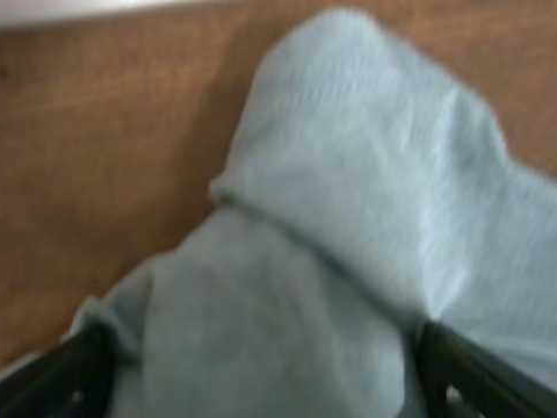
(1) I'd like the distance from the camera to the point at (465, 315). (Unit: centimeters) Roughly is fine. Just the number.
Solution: 10
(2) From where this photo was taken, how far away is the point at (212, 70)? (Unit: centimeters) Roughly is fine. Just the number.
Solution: 12
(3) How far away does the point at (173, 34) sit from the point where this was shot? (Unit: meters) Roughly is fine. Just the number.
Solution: 0.12
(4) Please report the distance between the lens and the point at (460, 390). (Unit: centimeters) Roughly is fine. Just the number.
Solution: 8
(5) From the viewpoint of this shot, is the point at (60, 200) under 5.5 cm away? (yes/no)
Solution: no
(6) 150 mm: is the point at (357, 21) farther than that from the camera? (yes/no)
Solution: no
